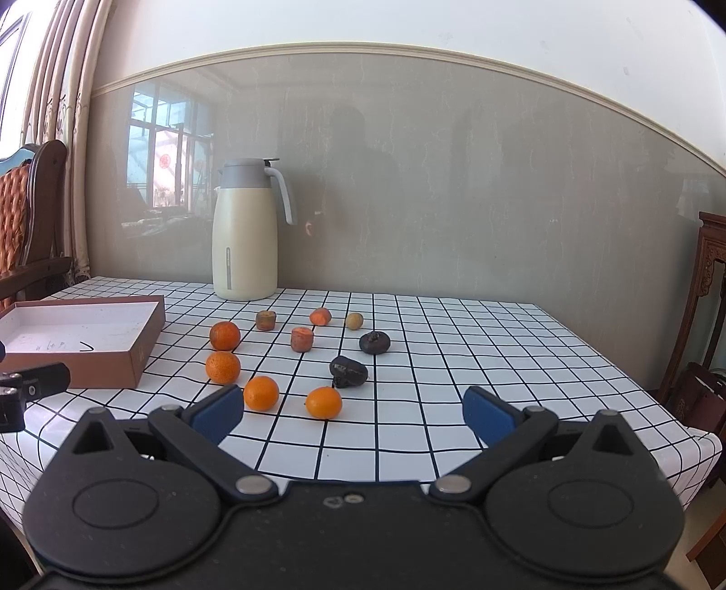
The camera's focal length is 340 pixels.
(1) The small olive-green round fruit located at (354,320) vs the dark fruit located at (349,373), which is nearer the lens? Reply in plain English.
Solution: I'd say the dark fruit.
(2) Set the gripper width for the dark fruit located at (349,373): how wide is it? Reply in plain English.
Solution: That'd be about 1.5 inches.
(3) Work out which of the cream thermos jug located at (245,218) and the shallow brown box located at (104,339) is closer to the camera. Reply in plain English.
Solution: It looks like the shallow brown box is nearer.
